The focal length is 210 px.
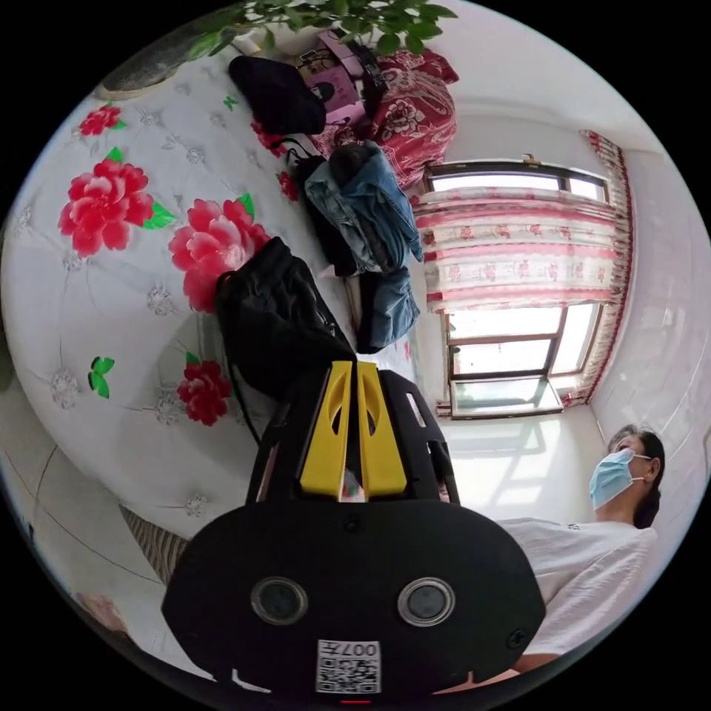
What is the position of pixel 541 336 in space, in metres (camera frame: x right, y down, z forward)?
(2.109, -0.273, 1.843)

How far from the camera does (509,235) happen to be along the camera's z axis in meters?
1.187

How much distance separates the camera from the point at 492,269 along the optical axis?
1.408 metres

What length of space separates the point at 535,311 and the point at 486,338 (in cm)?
65.7

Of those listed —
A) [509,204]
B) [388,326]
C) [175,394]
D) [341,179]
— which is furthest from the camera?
[509,204]

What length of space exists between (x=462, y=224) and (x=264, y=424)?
68.27 inches

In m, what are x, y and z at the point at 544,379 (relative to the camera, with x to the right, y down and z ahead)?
(2.524, 0.260, 2.136)

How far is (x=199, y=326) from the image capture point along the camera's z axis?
201 millimetres

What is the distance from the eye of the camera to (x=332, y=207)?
0.373 m

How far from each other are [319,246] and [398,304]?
0.342 m

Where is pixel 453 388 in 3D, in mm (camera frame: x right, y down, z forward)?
(1189, 350, 2430)

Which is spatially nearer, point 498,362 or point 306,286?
point 306,286

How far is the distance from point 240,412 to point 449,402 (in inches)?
101.16

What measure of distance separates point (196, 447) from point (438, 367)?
2316mm

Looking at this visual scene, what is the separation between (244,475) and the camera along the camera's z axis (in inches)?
9.20

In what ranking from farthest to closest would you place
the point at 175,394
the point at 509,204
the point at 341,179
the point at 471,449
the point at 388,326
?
the point at 471,449
the point at 509,204
the point at 388,326
the point at 341,179
the point at 175,394

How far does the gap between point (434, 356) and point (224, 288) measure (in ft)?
7.127

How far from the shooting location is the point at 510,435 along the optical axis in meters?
2.066

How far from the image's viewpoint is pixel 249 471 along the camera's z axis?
24.2 cm

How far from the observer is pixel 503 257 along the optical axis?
1.318 meters

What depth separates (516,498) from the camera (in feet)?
5.069

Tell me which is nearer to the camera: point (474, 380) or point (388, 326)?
point (388, 326)
